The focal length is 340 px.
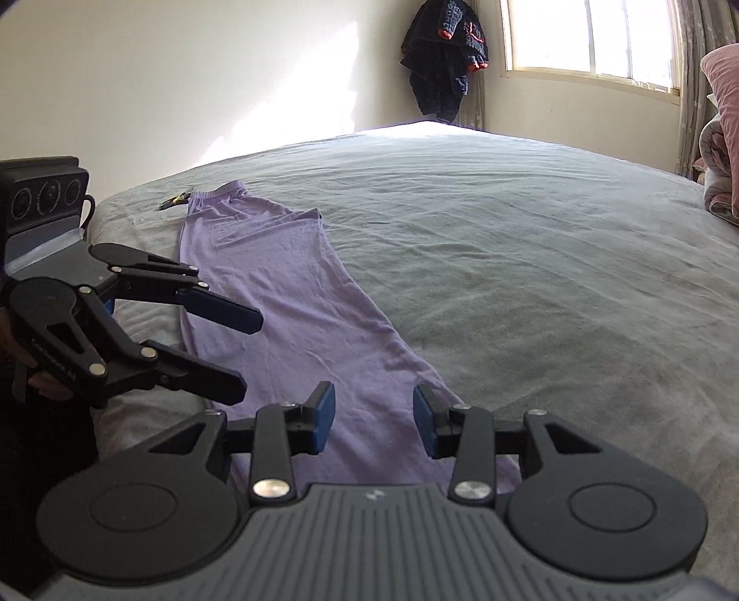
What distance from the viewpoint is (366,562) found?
3.8 cm

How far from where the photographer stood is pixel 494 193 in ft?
1.697

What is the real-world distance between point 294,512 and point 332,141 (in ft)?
4.840

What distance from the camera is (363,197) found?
532mm

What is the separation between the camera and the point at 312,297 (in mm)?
274

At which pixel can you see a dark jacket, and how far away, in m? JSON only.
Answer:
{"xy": [443, 60], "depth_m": 1.988}

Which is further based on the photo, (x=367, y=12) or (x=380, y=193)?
(x=367, y=12)

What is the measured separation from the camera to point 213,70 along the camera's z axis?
4.605 feet

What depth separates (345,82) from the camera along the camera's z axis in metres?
1.972

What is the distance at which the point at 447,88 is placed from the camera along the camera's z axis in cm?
210.2

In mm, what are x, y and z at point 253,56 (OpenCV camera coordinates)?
(-686, -1440, 1502)

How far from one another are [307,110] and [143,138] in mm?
1024

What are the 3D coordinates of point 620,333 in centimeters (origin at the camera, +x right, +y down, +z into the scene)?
(18.3, 1.9, 20.7)

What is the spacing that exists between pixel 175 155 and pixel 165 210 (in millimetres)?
1201

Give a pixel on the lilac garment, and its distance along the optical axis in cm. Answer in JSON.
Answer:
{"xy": [286, 300], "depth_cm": 27.0}

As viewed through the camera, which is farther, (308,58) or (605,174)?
(308,58)

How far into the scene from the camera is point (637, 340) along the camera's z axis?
19.6 cm

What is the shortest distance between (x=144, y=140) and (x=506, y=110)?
2494 millimetres

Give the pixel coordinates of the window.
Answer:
(586, 37)

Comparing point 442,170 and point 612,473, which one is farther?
point 442,170
